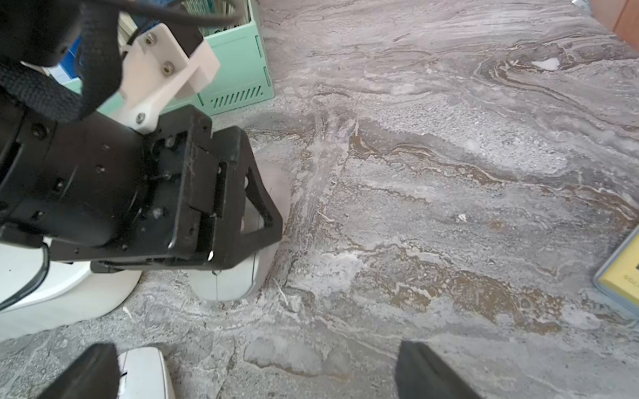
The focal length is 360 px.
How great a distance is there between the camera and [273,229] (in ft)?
0.750

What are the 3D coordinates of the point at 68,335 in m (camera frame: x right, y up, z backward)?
(-0.205, -0.103, -0.279)

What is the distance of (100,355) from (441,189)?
27.8cm

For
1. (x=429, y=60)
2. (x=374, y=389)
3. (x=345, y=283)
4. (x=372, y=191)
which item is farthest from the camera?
(x=429, y=60)

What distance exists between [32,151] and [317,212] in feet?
0.742

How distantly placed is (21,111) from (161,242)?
69 mm

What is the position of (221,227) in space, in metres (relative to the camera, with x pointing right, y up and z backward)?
(-0.046, -0.012, -0.164)

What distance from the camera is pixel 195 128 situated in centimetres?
15.9

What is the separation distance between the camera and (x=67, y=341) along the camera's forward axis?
27.6 centimetres

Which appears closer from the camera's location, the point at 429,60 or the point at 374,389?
the point at 374,389

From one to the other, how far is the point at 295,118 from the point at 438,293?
21.1cm

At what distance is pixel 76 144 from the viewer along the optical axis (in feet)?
0.422

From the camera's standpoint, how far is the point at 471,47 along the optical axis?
41.4cm

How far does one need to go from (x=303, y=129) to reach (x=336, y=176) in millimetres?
71

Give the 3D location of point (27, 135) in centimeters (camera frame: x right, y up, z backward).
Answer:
(-10.4, 2.1, -11.3)

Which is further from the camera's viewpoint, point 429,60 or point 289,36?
point 289,36

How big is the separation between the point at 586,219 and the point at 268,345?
0.769 feet

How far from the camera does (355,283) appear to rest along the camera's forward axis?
0.278 meters

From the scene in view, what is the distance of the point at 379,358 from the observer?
9.80 inches

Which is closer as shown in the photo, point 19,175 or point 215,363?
point 19,175

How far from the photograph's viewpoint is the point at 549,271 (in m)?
0.269

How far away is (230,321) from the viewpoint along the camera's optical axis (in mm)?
272

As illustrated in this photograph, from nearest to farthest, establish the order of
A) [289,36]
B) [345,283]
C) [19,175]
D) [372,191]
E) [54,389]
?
[54,389] < [19,175] < [345,283] < [372,191] < [289,36]
